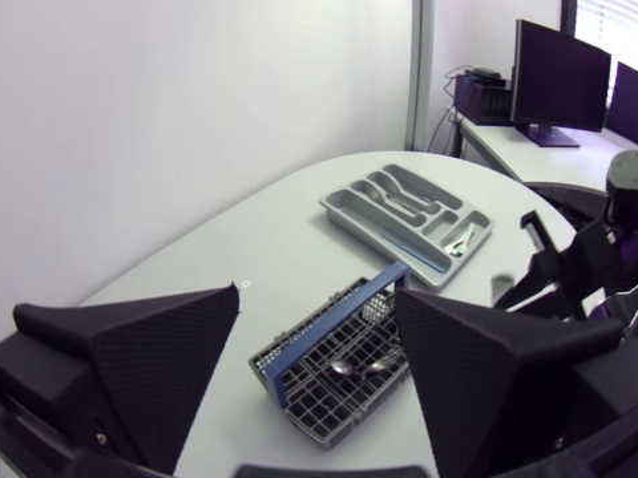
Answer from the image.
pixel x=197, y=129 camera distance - 0.667 metres.
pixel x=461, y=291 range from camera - 0.559 metres.
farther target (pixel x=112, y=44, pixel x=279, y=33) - Pixel x=279, y=33.
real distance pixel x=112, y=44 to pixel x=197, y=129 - 0.311 metres.
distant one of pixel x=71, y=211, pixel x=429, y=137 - Pixel x=429, y=137.
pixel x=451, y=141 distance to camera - 1.506 metres.
